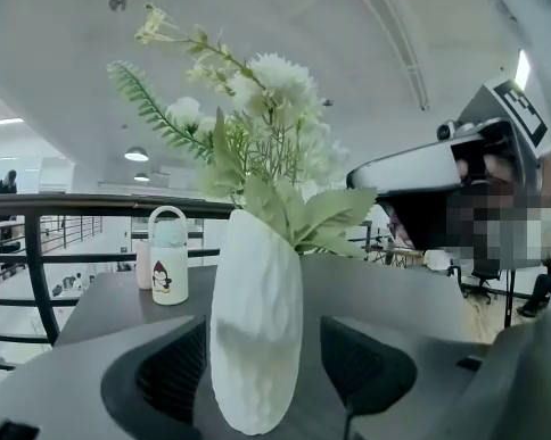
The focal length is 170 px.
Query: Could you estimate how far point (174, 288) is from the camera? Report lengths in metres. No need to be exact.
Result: Its depth is about 0.33 metres.
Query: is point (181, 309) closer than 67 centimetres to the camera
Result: Yes.
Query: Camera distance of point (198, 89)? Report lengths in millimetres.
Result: It's roughly 2935 millimetres from the lens.
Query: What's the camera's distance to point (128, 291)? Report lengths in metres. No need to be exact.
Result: 0.35 metres or so.
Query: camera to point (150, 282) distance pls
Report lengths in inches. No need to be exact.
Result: I'd estimate 15 inches.
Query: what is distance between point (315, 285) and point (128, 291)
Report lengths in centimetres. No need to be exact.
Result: Looks like 57 centimetres.
